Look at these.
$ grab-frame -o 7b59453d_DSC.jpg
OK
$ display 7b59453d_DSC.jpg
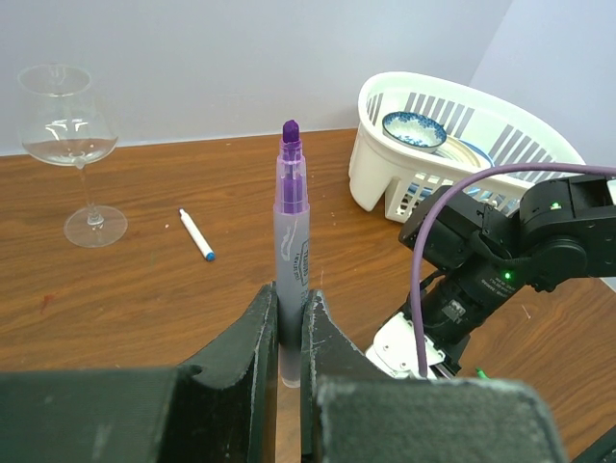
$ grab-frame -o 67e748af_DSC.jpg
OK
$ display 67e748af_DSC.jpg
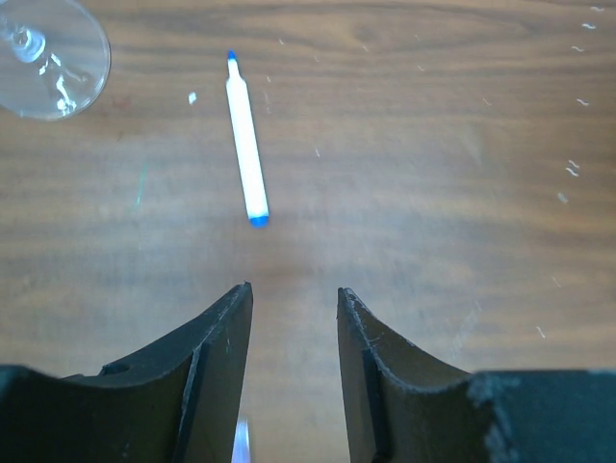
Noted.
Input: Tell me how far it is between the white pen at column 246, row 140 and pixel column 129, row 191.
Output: 8.1 cm
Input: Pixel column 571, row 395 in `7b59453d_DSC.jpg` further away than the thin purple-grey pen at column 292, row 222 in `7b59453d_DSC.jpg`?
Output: Yes
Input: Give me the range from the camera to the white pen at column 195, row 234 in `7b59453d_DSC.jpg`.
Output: 54.8 cm
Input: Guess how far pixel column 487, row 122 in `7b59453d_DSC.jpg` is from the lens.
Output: 79.1 cm
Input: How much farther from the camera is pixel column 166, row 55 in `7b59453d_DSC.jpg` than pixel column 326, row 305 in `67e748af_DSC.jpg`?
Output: 34.1 cm
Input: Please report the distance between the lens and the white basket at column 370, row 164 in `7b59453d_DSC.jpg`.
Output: 59.9 cm
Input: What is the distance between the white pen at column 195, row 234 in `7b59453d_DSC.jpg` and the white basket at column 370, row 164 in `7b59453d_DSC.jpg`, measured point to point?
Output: 29.1 cm
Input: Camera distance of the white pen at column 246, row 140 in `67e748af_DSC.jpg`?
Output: 23.9 cm
